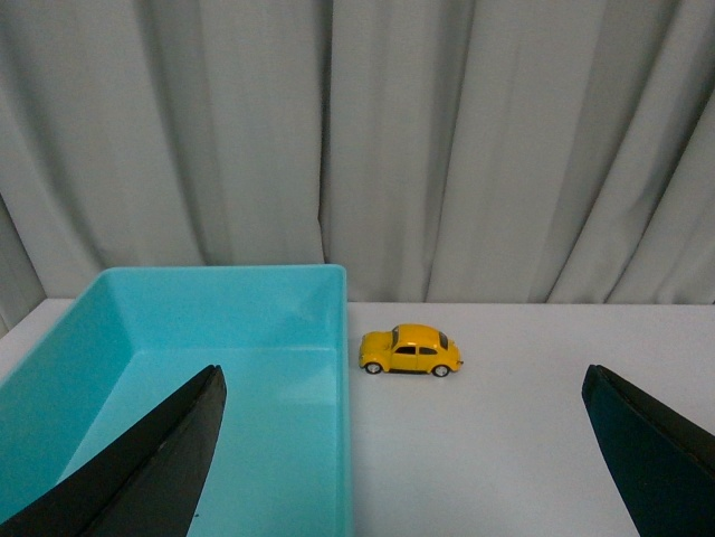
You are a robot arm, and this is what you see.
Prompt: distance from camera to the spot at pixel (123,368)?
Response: About 45.3 cm.

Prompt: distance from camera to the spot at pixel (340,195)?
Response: About 47.1 cm.

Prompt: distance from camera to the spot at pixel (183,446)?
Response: About 8.0 cm.

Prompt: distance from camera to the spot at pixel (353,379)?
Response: About 45.4 cm.

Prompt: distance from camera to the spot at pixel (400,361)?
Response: About 44.9 cm.

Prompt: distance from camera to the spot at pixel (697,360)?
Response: About 47.8 cm.

